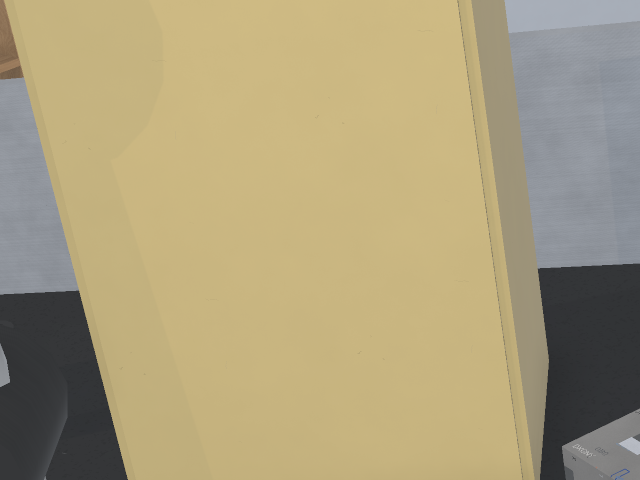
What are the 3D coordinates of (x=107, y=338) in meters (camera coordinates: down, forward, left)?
(0.063, 0.981, 0.136)

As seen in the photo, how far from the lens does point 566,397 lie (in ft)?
3.594

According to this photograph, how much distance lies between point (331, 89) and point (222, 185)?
0.093 metres

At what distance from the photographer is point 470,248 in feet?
2.986

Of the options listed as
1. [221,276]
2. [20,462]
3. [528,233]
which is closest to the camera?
[20,462]

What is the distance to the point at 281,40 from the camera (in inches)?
34.44

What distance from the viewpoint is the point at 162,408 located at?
0.997 metres

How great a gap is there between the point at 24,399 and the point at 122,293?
97 millimetres

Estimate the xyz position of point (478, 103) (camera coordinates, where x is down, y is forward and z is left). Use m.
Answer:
(-0.078, 0.874, -0.090)

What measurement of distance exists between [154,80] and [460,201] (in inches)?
7.57

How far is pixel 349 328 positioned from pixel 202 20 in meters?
0.211

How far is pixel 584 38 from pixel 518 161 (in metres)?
0.523

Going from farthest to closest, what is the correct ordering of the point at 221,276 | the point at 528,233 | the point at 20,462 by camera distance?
the point at 528,233
the point at 221,276
the point at 20,462

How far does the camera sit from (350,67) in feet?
2.869

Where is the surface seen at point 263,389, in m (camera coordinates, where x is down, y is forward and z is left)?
(0.095, 0.977, 0.036)

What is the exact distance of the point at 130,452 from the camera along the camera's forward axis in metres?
1.016

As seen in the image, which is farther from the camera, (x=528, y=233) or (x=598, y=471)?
(x=528, y=233)

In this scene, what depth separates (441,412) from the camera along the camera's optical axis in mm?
962

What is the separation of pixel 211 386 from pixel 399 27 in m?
0.271

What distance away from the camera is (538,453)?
3.324 feet

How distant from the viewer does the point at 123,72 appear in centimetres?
90.0
